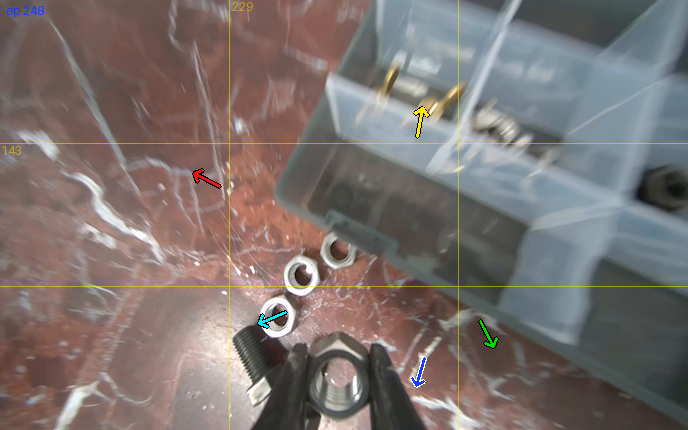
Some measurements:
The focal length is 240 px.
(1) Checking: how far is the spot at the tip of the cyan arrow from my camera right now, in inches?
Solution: around 6.8 in
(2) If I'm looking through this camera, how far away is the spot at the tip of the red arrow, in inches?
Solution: around 7.8 in
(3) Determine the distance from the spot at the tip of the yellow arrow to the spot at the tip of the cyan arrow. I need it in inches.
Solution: around 7.2 in
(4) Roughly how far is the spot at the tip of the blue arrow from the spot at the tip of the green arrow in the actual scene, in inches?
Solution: around 2.1 in
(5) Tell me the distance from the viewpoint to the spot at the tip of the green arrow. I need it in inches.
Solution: around 6.0 in
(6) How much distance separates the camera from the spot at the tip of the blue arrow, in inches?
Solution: around 6.1 in
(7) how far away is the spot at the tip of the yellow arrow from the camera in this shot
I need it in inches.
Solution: around 6.7 in
